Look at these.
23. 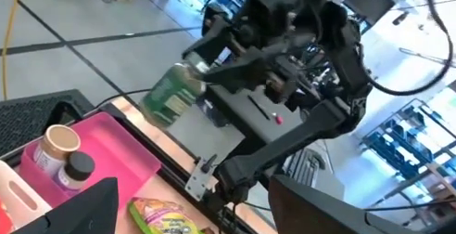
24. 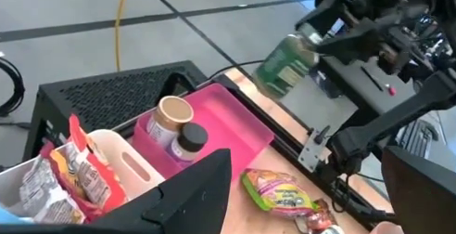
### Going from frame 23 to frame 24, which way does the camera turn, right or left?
left

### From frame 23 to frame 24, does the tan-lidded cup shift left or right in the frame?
right

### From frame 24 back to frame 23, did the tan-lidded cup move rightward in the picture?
no

